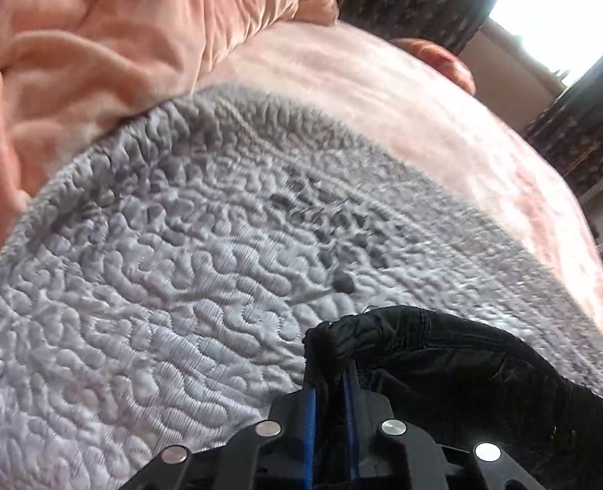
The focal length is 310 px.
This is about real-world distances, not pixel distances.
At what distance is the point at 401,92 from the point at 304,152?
1.552 ft

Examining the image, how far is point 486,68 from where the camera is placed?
2125 millimetres

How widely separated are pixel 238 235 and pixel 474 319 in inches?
11.89

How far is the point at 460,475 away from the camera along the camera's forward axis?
4.9cm

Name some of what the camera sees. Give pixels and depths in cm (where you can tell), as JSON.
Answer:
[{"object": "black pants", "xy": [469, 379], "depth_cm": 11.4}, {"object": "crumpled pink blanket", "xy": [80, 50]}, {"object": "grey quilted bedspread", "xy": [169, 290], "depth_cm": 23.5}]

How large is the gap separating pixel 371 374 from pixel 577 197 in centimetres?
388.1

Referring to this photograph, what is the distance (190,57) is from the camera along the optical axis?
27.2 cm

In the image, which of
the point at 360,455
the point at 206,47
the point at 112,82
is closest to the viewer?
the point at 360,455

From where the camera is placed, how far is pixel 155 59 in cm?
23.0

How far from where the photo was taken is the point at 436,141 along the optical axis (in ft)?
1.92

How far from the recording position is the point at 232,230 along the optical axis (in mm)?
286

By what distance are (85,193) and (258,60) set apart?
0.46 metres

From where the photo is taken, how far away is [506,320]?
0.36 metres

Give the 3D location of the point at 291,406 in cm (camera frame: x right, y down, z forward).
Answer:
(-0.4, 4.8, 8.3)

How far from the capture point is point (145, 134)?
10.37 inches

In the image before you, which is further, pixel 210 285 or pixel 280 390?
pixel 210 285

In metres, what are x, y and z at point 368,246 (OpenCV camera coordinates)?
(0.074, 0.001, 0.334)

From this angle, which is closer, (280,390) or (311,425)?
(311,425)
